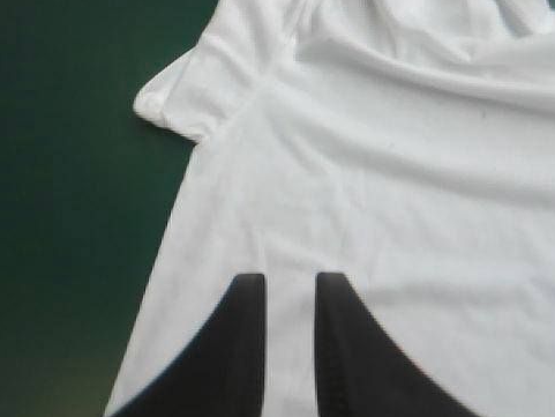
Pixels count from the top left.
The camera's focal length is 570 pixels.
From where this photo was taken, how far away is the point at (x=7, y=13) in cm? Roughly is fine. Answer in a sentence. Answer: The point at (x=7, y=13) lies at roughly 49 centimetres from the camera.
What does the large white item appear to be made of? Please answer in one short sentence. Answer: It appears to be made of a soft, thin fabric.
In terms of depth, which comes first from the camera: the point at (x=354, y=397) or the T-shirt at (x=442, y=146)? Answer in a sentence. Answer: Measured from the camera, the closer of the point at (x=354, y=397) and the T-shirt at (x=442, y=146) is the point at (x=354, y=397).
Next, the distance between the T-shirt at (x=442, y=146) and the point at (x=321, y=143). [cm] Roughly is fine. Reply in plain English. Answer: Straight-line distance, the T-shirt at (x=442, y=146) to the point at (x=321, y=143): 9 centimetres.
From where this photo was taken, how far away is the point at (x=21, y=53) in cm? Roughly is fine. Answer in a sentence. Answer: The point at (x=21, y=53) sits 48 centimetres from the camera.
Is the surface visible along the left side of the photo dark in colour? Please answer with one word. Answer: Yes
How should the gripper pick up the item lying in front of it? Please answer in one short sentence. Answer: It should pinch a raised fold or an edge gently and lift slowly, so that the item is neither stretched nor snagged.
